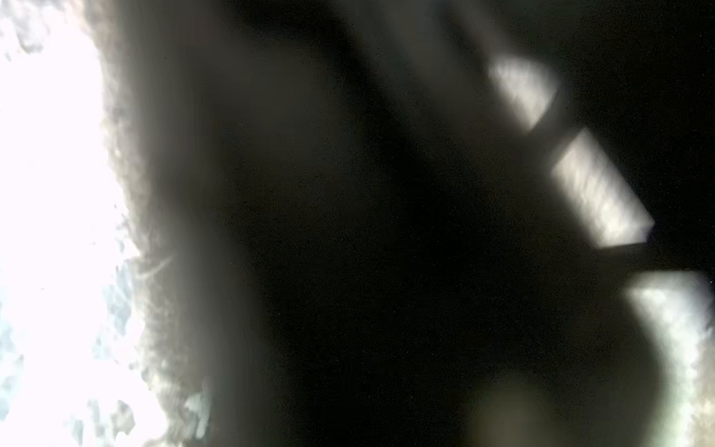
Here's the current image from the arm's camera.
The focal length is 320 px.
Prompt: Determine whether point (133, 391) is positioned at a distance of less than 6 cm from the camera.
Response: Nope

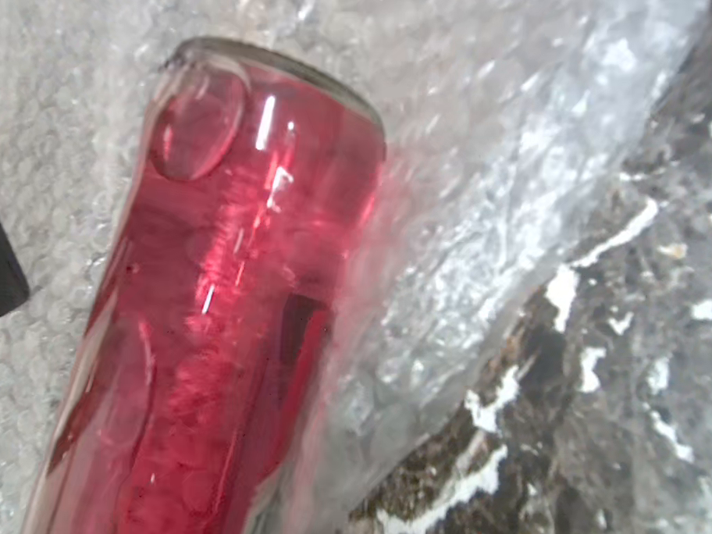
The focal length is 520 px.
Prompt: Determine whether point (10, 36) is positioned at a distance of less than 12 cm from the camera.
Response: Nope

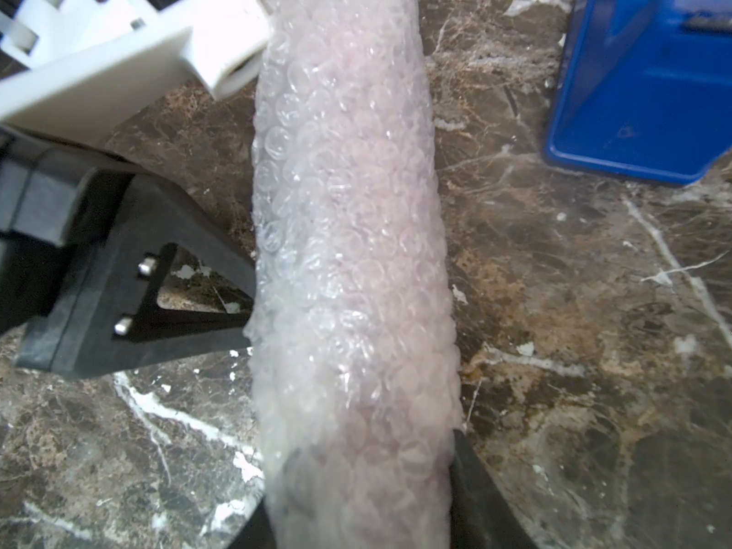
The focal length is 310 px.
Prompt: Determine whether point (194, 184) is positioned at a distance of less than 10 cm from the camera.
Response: Nope

